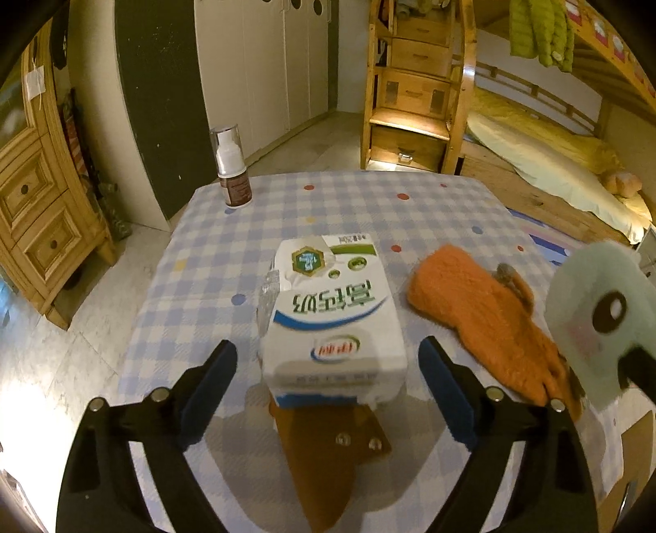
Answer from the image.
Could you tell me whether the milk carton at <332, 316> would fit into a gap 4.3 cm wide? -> nope
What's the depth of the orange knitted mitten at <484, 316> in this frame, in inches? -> 6.2 in
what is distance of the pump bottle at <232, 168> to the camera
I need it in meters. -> 0.239 m
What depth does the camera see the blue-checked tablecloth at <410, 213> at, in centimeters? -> 26.3 cm
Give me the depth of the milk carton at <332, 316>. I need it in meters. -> 0.123 m
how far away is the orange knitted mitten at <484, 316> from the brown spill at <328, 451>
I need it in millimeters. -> 139 mm
